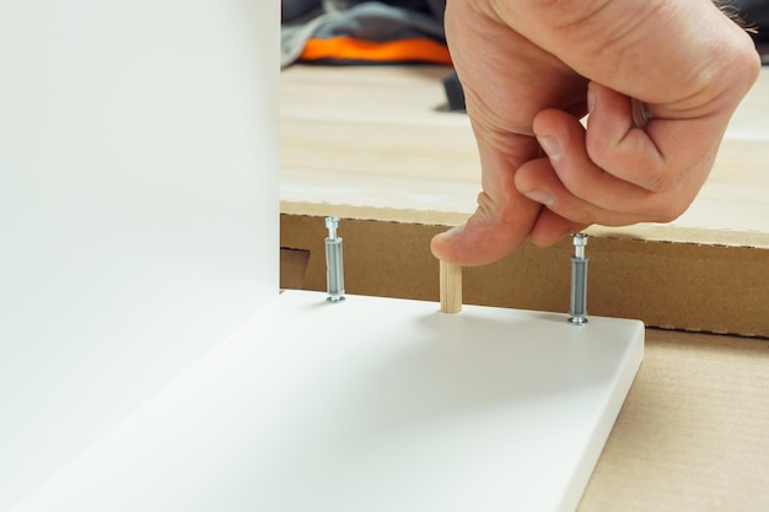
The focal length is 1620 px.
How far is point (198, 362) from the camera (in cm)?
58.8
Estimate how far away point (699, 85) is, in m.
0.54
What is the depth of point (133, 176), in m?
0.54
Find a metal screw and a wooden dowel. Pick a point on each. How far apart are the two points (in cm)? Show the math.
Metal screw: pixel (579, 281), depth ≈ 61.0 cm
Wooden dowel: pixel (451, 287), depth ≈ 61.8 cm
Gap in the image plane ≈ 4.8 cm
Depth gap = 61.8 - 61.0 = 0.8 cm
Total distance = sqrt(gap in the image plane^2 + depth gap^2) = sqrt(4.8^2 + 0.8^2) = 4.9 cm
